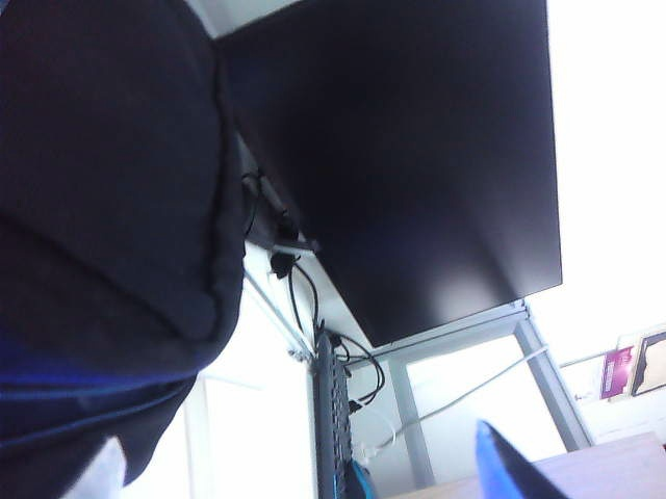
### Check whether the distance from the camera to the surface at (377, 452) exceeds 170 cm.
nope

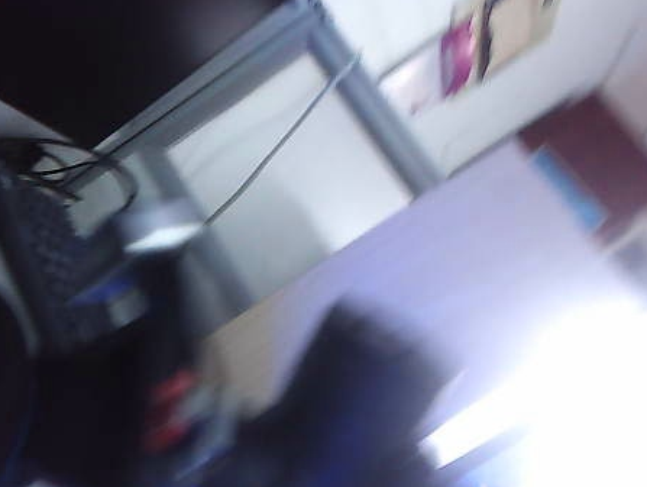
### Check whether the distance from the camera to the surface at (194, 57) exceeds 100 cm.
nope

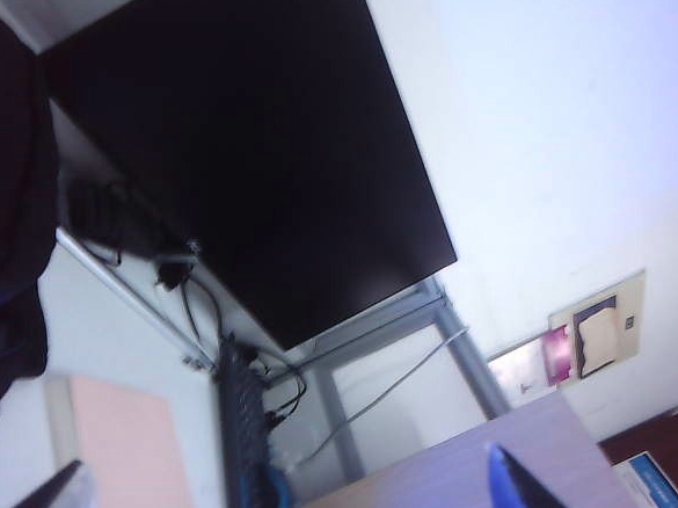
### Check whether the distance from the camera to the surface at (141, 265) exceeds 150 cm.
nope

